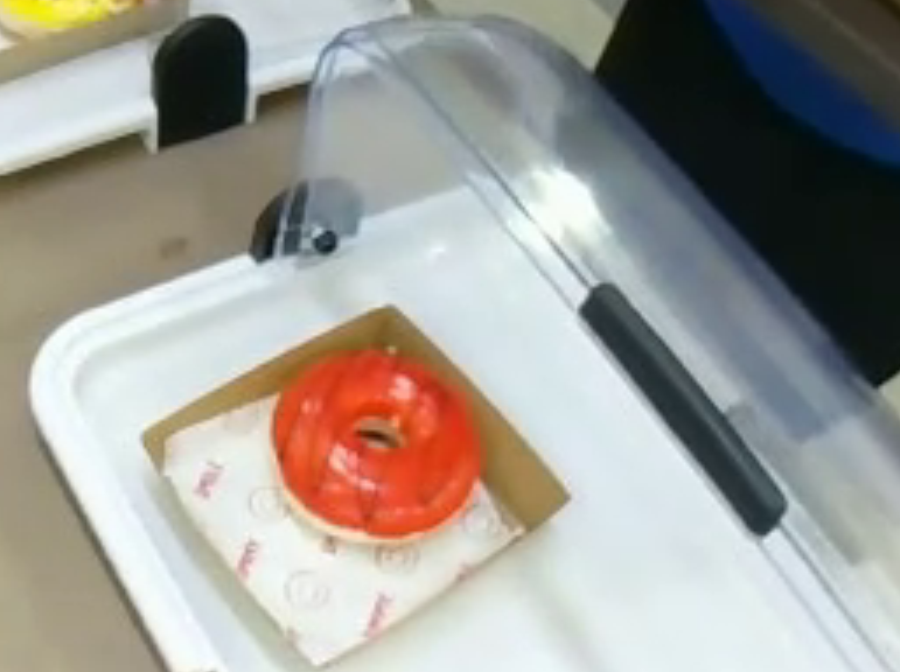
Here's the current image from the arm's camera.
The span of the red donut located at (x=379, y=453) from edge to edge is 88 millimetres.
In reality, the donut box located at (x=334, y=593) is 136 millimetres wide.
